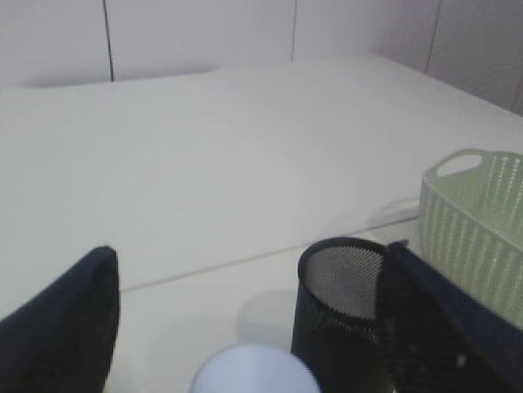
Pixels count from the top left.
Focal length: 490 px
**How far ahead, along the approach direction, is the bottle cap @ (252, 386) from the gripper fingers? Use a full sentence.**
Depth-wise, along the approach, the bottle cap @ (252, 386) lies in front of the fingers by 0.006 metres.

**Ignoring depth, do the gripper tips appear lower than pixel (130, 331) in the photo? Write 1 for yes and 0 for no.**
0.

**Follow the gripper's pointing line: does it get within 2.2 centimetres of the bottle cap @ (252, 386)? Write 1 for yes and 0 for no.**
0

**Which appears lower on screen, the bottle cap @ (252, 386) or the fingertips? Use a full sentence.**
The bottle cap @ (252, 386) is lower in the picture.

